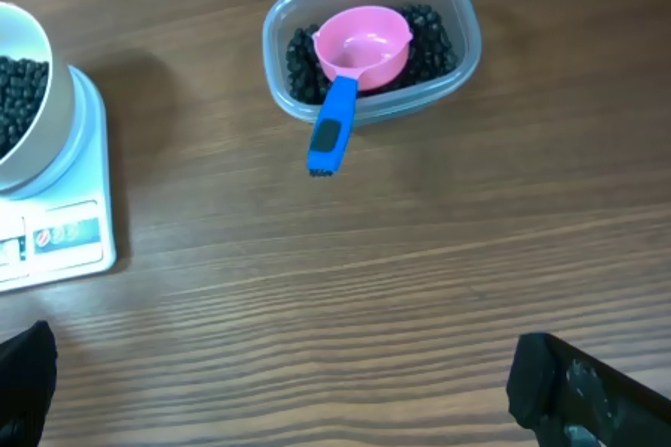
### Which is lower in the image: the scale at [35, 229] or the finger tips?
the finger tips

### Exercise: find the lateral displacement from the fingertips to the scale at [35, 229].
left 0.232 meters

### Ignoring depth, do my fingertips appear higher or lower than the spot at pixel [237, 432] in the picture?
higher

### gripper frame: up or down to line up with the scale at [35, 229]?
down

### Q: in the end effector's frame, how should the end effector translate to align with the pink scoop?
right 0.057 meters, up 0.005 meters

